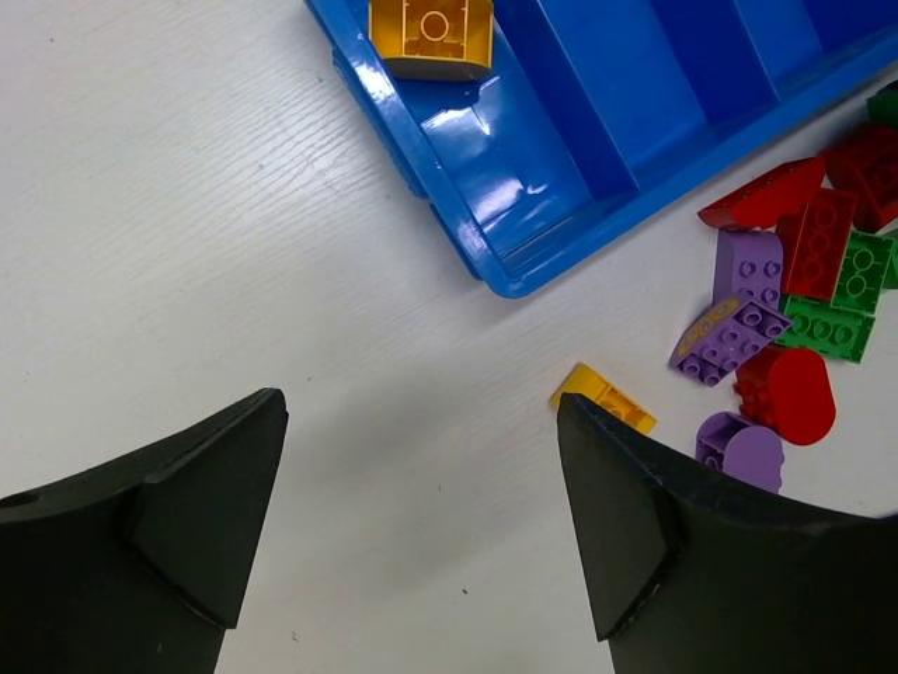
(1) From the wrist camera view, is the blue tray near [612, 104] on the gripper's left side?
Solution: no
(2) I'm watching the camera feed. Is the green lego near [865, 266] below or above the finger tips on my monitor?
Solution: above
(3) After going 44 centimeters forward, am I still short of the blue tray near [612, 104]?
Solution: no
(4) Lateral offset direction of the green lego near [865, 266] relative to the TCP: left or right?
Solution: right
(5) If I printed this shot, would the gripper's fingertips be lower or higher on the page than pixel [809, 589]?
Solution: higher
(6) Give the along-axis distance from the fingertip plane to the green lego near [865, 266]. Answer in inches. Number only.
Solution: 6.6
